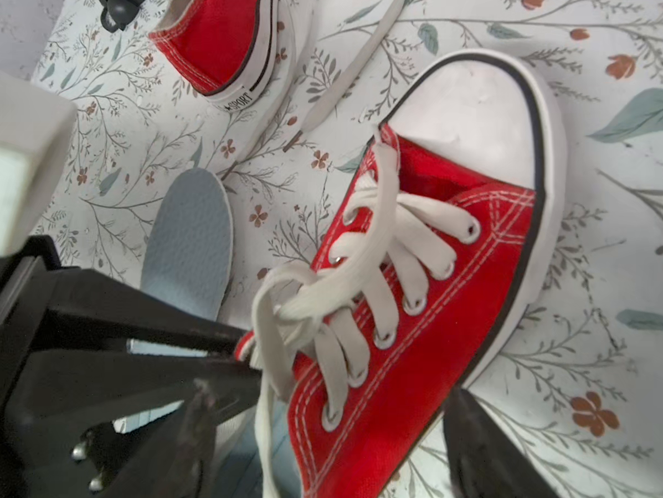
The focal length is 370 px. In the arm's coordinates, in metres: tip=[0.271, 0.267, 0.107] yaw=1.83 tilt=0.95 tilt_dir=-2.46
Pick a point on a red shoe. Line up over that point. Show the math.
Red shoe: pixel (440, 239)
Where the gripper would land: (402, 394)
Offset right in the picture ~ 0.020 m
Offset up in the picture ~ 0.052 m
Picture right, in the arm's axes = (cos(yaw), sin(yaw)) = (cos(1.83), sin(1.83)) = (-0.256, 0.967)
Picture up, in the arm's axes = (-sin(yaw), cos(yaw)) = (-0.967, -0.256)
Move = offset right * picture right + offset up * picture up = 0.020 * (-0.256, 0.967) + 0.052 * (-0.967, -0.256) = (-0.055, 0.006) m
New position = tip + move = (0.271, 0.267) + (-0.055, 0.006) = (0.216, 0.273) m
Length of the move = sqrt((-0.055)**2 + 0.006**2) = 0.055 m
Lined up before the move (within 0.02 m)? 0.055 >= 0.02, so no
